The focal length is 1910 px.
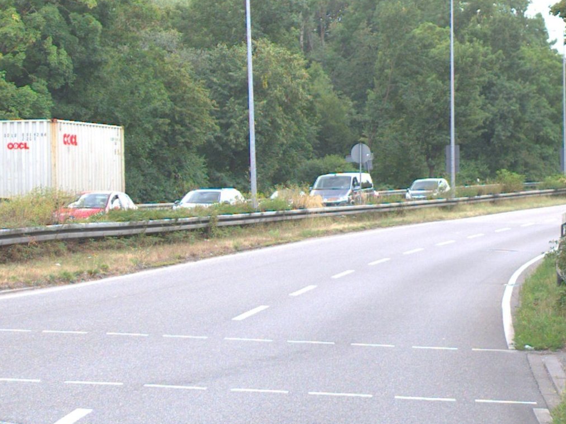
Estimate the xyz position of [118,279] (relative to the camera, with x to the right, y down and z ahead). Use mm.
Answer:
(-2830, 1157, 32824)

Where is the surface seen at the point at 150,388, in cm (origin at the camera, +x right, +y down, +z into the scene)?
(-110, 146, 1592)

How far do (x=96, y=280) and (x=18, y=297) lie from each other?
4.87 metres

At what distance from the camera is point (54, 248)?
38.0 m

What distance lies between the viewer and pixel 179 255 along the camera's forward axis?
39498 mm

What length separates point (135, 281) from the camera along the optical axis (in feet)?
107

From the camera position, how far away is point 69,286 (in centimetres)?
3046

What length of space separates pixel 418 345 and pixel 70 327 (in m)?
4.06

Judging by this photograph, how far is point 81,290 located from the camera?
96.2ft

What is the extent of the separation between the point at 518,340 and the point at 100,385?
27.3 feet

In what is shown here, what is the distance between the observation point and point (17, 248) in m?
36.4

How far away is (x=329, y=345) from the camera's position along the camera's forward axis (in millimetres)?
21075

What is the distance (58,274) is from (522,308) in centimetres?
826

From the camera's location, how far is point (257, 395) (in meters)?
15.8

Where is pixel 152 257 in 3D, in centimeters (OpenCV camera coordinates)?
(-259, 90, 3789)

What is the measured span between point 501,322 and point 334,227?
33.2 meters

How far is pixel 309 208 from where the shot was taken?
61.3 metres
